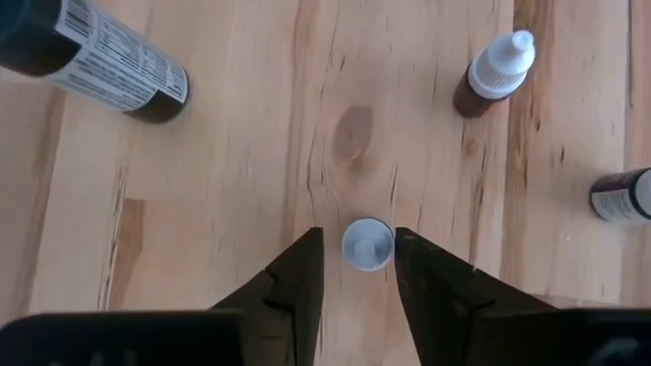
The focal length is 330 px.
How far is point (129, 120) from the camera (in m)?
0.17
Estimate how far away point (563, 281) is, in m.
0.13
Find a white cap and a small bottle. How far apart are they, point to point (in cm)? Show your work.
White cap: at (367, 240), depth: about 10.5 cm
Small bottle: at (495, 71), depth: about 10.4 cm
Gap across the image: about 6.8 cm
Depth gap = 10.5 - 10.4 = 0.1 cm
Total distance = sqrt(gap across the image^2 + depth gap^2) = sqrt(6.8^2 + 0.1^2) = 6.8 cm
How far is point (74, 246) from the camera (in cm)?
16.4
